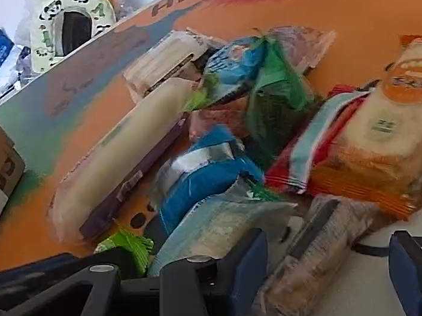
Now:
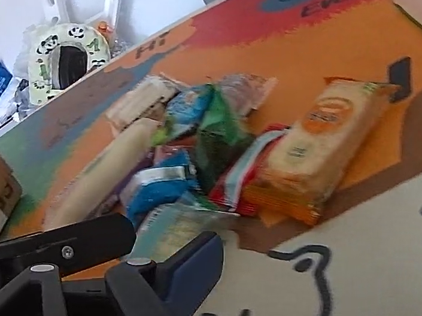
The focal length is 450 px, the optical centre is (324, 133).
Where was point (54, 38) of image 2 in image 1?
[57, 3]
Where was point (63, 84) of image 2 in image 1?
[66, 50]
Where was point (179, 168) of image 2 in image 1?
[225, 145]
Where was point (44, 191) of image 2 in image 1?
[50, 165]
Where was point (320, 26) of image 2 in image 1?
out of view
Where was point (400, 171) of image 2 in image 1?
out of view
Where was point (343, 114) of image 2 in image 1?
out of view
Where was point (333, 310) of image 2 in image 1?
out of view
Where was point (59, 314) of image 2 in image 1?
on the gripper
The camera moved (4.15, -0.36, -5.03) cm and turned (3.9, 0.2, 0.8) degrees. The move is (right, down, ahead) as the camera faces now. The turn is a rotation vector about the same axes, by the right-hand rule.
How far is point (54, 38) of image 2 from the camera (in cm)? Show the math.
In image 1: (57, 3)
Lens distortion: too large to triangulate
Depth: about 151.9 cm
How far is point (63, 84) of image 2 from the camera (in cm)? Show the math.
In image 1: (66, 50)
Lens distortion: too large to triangulate
Depth: about 166.6 cm
